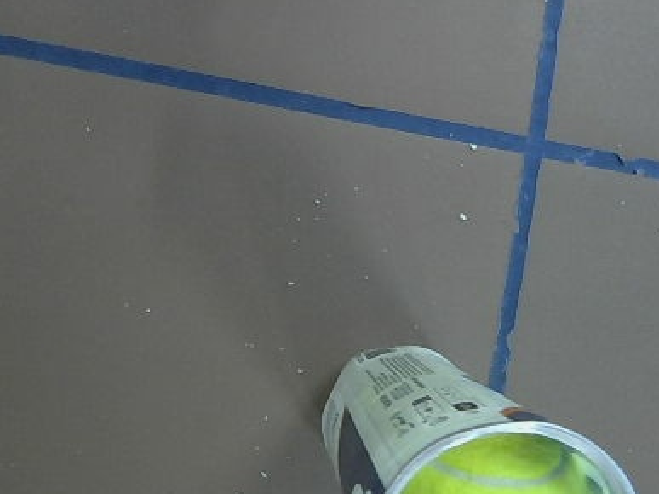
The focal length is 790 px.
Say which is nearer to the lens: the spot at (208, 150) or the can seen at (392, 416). can seen at (392, 416)
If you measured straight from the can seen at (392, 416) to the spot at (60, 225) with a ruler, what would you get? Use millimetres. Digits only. 224
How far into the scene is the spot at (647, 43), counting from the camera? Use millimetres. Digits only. 424
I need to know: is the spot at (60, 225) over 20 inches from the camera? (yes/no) no
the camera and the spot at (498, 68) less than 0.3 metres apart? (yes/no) no
